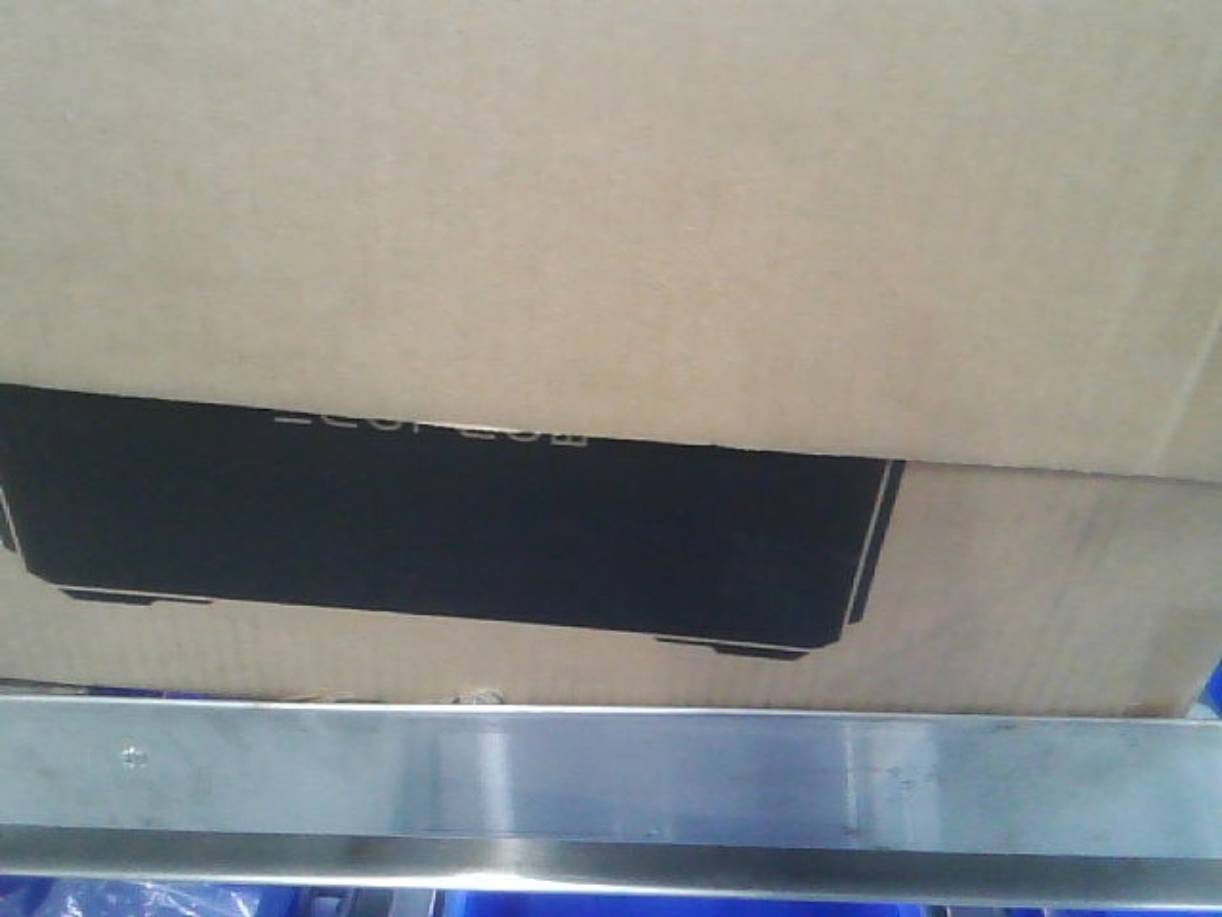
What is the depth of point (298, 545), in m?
0.273
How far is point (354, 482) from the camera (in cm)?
26.1
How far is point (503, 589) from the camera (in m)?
0.279
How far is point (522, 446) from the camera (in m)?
0.255
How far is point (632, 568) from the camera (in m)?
0.273
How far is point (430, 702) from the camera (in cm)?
30.1
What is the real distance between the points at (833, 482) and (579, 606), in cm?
8.4
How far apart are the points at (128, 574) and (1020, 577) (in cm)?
26.2
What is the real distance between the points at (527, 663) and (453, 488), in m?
0.068
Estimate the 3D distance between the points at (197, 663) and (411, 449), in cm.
11.3
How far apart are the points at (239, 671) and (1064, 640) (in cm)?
25.4
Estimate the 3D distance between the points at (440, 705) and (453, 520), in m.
0.072
